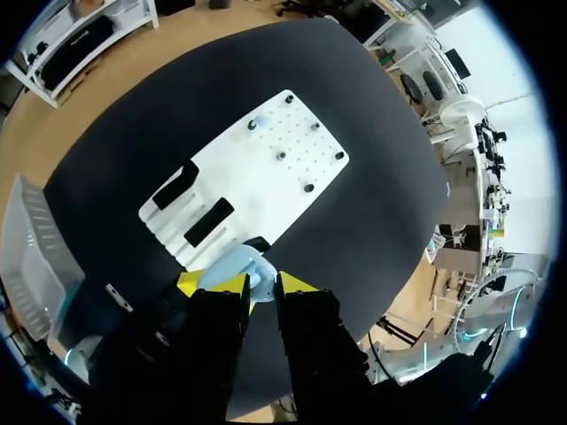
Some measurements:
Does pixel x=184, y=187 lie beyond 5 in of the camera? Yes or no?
Yes.
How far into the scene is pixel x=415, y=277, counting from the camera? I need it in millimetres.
Looks like 1264 mm.
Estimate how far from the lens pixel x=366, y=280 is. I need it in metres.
Estimated at 0.307 m.
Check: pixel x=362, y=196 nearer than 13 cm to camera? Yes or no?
No.
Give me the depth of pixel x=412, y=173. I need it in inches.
14.0 in, roughly.
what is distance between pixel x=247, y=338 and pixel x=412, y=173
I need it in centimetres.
Straight line: 49.0 cm.
